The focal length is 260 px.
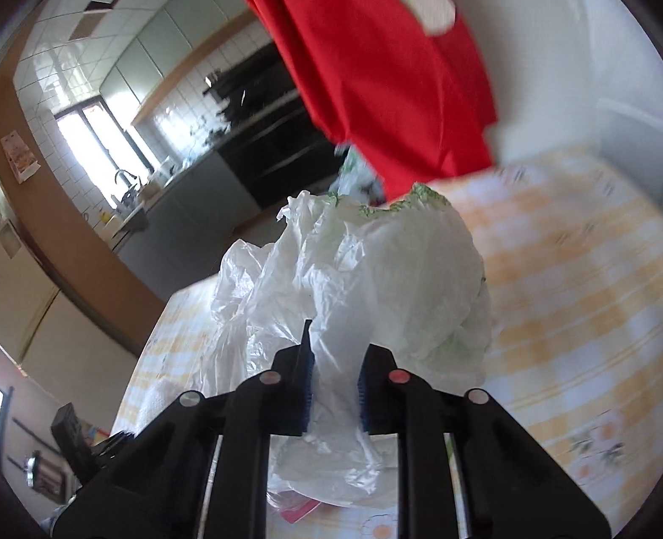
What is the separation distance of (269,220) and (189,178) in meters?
0.777

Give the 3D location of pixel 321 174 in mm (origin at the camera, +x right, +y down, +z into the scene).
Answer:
(-74, -718, 1881)

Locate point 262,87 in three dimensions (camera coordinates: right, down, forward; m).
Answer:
(-0.581, -1.515, 1.731)

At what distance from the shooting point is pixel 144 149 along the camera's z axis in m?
2.024

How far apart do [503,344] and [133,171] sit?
298.2cm

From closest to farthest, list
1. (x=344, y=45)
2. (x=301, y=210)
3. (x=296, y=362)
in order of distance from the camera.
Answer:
(x=296, y=362) → (x=301, y=210) → (x=344, y=45)

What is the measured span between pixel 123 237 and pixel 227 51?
1825 millimetres

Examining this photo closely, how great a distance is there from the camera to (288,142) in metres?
1.705

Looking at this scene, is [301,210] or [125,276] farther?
[125,276]

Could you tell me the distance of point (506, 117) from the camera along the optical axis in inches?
12.34

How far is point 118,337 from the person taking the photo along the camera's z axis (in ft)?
3.158

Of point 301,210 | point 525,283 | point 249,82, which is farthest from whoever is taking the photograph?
point 249,82

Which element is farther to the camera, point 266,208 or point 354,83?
point 266,208

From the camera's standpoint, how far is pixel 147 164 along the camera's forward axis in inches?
83.13

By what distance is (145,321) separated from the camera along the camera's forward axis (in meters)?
1.115

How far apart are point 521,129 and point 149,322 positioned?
64.55 inches

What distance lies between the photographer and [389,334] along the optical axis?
0.387ft

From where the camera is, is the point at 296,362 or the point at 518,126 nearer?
the point at 296,362

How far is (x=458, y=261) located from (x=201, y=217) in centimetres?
208.3

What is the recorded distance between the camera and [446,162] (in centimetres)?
39.1

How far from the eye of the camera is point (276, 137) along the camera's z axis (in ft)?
5.513

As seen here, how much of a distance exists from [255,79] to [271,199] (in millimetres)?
1085

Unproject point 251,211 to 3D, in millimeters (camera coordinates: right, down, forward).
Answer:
(-683, -493, 2120)
